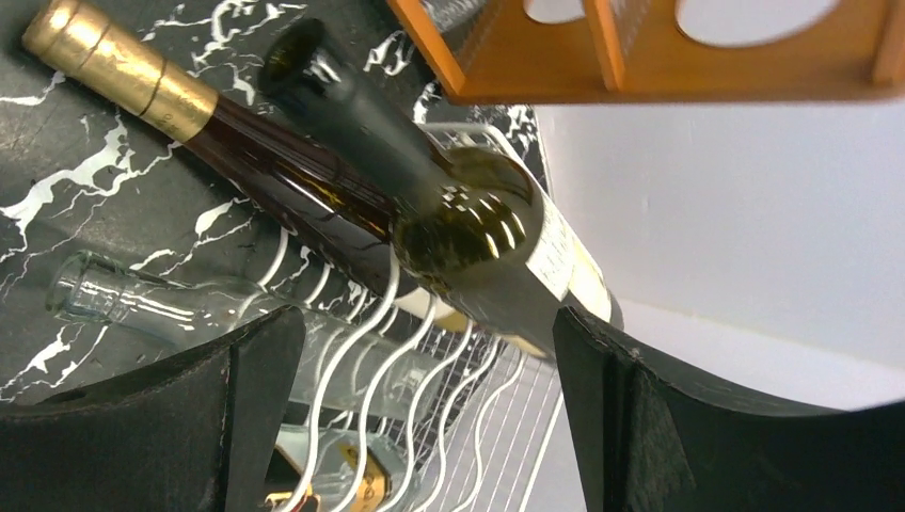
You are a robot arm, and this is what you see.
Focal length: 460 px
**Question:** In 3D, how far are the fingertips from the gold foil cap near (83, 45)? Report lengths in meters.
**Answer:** 0.169 meters

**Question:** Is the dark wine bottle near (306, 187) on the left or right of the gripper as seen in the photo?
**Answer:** Left

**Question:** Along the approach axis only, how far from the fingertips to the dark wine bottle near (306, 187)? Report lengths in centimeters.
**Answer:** 11.2 centimeters

